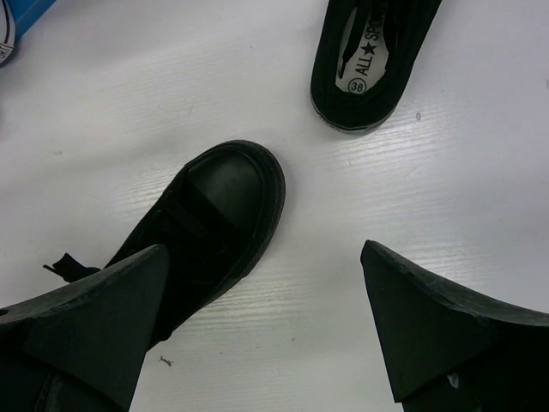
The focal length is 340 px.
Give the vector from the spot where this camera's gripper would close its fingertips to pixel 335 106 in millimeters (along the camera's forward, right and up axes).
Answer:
(72, 44, 85)

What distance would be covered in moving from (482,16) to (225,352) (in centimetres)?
33.0

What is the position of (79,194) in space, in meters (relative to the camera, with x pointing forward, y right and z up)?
(0.300, -0.176, 0.013)

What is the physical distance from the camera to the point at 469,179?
9.92 inches

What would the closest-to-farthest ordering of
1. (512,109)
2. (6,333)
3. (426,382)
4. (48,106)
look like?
(6,333)
(426,382)
(512,109)
(48,106)

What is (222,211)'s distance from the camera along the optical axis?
0.663ft

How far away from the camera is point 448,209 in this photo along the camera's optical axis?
255 millimetres

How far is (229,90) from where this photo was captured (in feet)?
0.91

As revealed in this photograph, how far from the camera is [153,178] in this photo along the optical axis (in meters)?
0.29

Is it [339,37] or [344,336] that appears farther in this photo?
[344,336]

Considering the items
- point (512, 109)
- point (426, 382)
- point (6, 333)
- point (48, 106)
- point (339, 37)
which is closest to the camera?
point (6, 333)

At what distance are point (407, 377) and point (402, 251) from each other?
173 millimetres

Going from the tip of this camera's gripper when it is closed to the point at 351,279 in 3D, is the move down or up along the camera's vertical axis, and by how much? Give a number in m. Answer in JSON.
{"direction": "down", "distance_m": 0.037}

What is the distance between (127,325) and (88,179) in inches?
9.15

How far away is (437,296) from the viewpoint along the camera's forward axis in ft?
0.28

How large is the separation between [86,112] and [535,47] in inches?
14.16

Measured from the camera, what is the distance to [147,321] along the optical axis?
0.12 m

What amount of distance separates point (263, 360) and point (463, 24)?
30.5 centimetres

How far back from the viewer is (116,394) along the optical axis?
10.1cm

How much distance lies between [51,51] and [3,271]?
0.682 ft

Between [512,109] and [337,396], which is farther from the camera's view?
[337,396]

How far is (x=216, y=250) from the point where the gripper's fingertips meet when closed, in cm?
6.4

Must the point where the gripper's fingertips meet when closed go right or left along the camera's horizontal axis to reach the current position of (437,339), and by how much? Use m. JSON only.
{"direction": "right", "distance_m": 0.044}

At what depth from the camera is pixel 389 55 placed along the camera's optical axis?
23.2cm

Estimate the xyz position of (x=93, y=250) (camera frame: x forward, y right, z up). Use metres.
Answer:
(0.301, -0.164, -0.037)

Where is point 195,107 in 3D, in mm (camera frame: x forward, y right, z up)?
(281, -67, 84)

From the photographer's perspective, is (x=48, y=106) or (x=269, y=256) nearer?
(x=269, y=256)
